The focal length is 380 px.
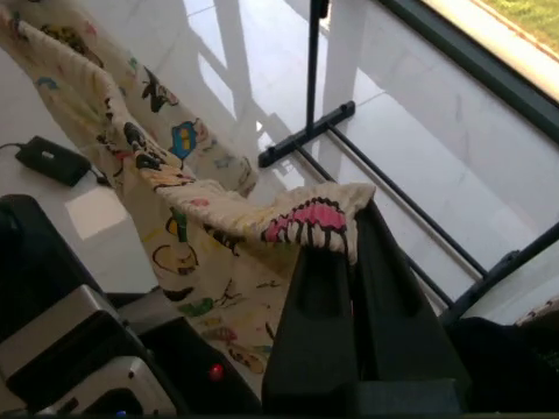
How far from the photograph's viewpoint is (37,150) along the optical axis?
1.22 m

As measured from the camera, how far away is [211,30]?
4.830 ft

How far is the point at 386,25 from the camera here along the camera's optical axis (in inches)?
54.20

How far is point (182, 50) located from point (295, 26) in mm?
438

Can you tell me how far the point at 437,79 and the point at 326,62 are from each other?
38.9cm

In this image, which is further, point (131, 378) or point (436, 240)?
point (436, 240)

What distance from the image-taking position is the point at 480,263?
3.125 feet

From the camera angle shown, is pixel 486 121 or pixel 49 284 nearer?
pixel 49 284

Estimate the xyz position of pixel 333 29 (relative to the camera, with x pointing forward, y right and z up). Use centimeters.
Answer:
(139.7, 20.6, 67.9)

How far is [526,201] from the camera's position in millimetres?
995

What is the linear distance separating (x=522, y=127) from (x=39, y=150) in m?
1.50

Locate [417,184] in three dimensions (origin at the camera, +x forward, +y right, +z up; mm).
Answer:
(1077, 408, 74)

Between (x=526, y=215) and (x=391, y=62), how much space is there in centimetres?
68.7

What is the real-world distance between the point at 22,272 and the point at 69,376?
17.3cm

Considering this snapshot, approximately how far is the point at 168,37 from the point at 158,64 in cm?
14.7

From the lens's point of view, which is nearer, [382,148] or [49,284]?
[49,284]

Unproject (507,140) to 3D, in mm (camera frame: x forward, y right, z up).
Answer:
(1083, 694, 212)

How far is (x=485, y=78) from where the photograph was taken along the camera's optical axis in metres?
1.17

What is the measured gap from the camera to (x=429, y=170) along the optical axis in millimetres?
1089

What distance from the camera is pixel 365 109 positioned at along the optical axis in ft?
4.01

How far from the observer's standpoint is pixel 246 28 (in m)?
1.46
